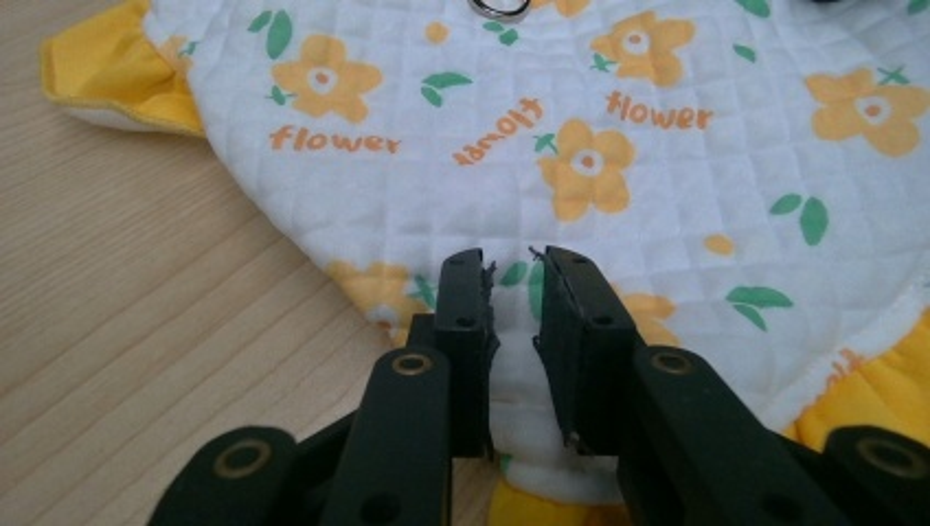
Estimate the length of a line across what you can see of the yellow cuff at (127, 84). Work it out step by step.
True size ≈ 2.9 cm
Opposite edges: (72, 111), (170, 65)
Size in the image = √((170 - 72)² + (111 - 65)²) = 108 px
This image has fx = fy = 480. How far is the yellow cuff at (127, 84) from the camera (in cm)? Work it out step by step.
Depth = focal length · true size / size in the image = 480 · 2.9 / 108 = 12.9 cm
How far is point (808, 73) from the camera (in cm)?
12.5
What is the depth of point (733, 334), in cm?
9.1
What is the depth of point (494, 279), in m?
0.097
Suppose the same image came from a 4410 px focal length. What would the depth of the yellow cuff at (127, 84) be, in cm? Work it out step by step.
Depth = focal length · true size / size in the image = 4410 · 2.9 / 108 = 118.4 cm
